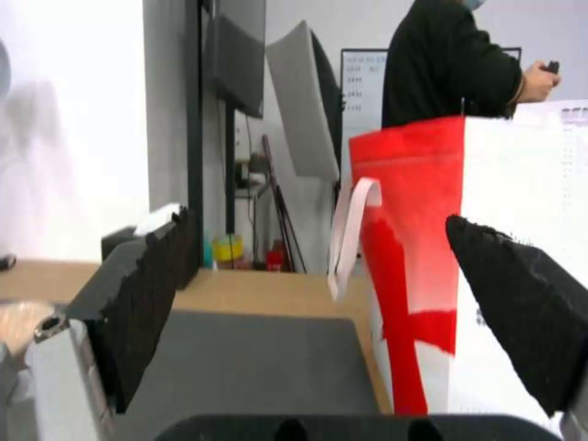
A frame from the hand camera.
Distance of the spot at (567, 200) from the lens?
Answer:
Looks like 9.1 inches.
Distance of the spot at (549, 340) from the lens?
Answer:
Looks like 3.0 inches.
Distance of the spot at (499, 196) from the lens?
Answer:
Looks like 9.4 inches.
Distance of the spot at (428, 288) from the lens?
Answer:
Looks like 10.6 inches.
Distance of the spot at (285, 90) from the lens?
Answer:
Looks like 75.3 inches.
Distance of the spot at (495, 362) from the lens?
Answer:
Looks like 9.9 inches.
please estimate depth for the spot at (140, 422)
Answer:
14.9 inches or so.
